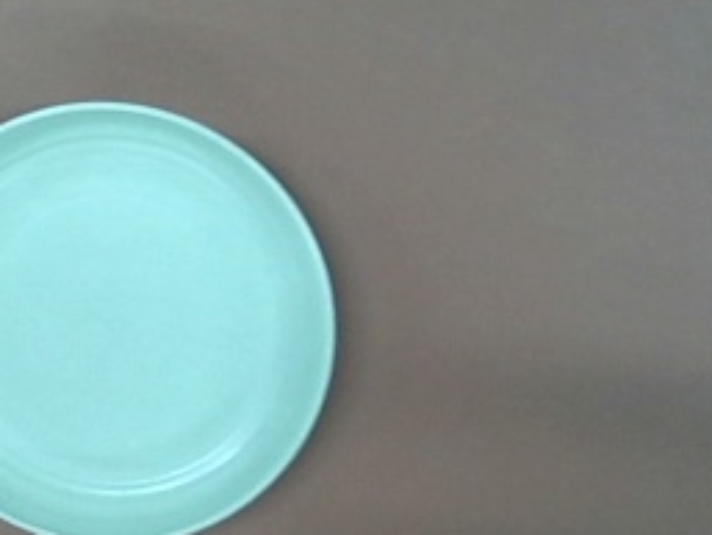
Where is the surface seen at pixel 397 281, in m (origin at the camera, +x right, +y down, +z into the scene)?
(0.017, 0.007, 0.491)

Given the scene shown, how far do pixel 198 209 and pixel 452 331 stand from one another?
128 mm

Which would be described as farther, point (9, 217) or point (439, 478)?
point (439, 478)

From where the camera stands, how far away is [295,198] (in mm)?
481

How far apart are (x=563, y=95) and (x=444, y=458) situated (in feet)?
0.558

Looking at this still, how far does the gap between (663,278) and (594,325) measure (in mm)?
36

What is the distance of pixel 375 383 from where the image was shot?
49.7 cm

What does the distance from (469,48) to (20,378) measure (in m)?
0.247

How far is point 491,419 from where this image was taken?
50.4 centimetres

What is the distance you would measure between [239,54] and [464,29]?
0.315ft

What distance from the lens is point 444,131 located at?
0.483 metres

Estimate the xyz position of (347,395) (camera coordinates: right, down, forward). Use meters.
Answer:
(-0.005, 0.059, 0.496)

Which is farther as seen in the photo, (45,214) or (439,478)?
(439,478)

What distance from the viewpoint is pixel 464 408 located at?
502mm

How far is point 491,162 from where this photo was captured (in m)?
0.487

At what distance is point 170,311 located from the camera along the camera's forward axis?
0.478 meters

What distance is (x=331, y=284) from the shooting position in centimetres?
48.8

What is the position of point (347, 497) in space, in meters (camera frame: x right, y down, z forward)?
(-0.004, 0.109, 0.504)

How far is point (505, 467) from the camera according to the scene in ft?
1.666

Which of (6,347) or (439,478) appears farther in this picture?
(439,478)

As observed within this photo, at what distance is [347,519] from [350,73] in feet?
0.672
